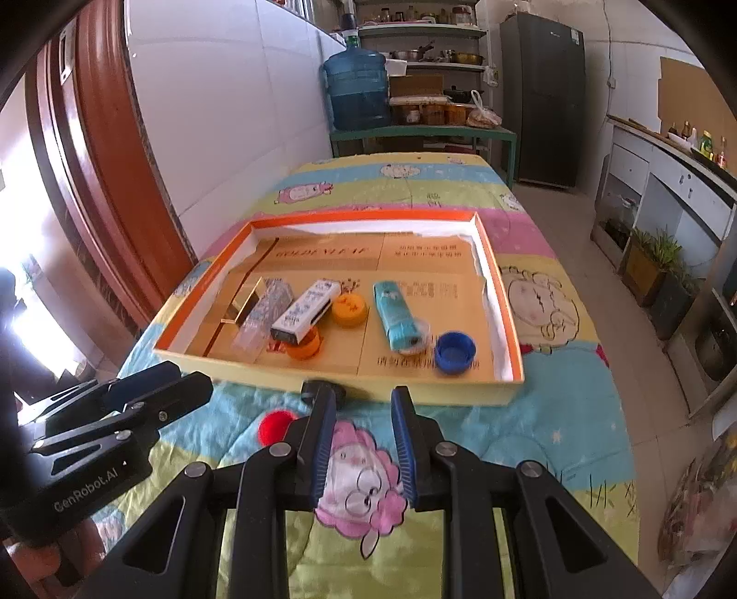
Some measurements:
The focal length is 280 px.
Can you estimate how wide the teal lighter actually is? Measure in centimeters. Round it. 2 centimeters
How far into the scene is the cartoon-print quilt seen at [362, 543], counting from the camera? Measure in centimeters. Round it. 13 centimeters
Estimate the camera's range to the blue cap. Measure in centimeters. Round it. 20 centimeters
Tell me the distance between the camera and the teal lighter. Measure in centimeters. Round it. 20 centimeters
